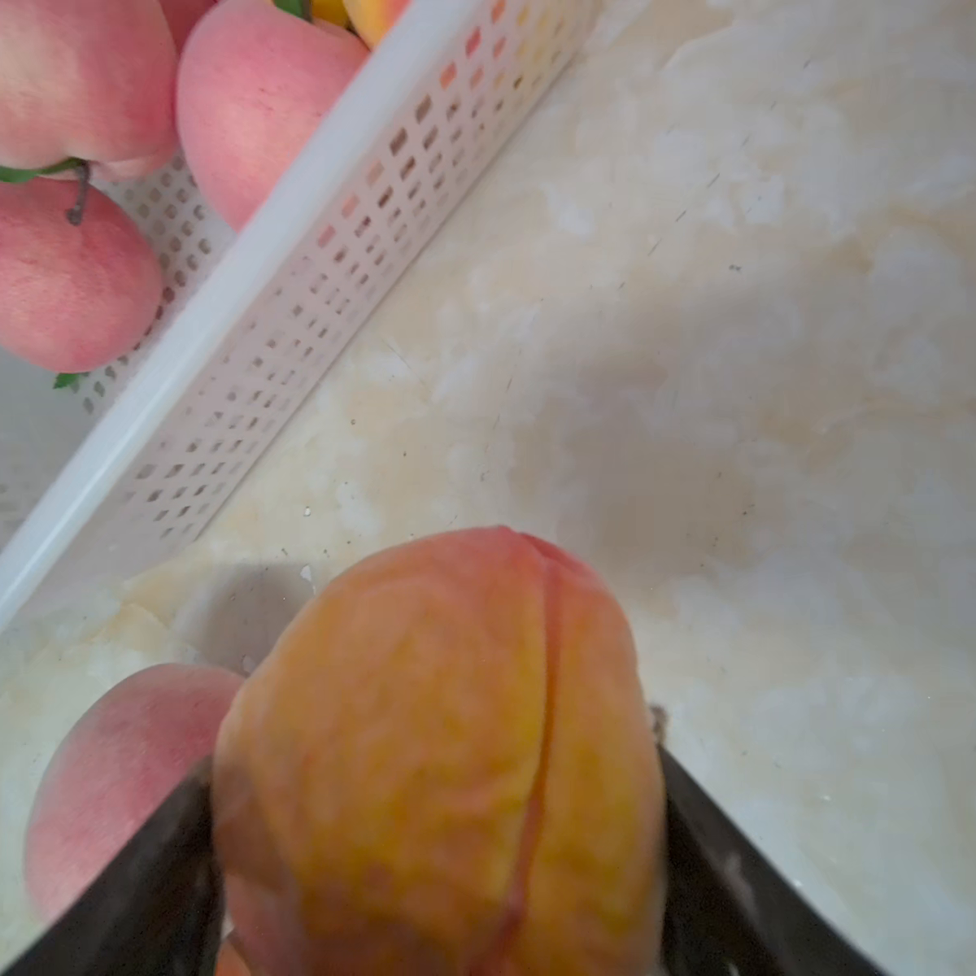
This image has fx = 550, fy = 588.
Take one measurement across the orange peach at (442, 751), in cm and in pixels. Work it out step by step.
Physical size ≈ 6.4 cm
Edge pixels: (215, 751), (656, 751)
Size in pixels = 656 - 215 = 441 px
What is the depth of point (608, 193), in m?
0.21
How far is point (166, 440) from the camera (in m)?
0.16
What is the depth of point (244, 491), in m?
0.24
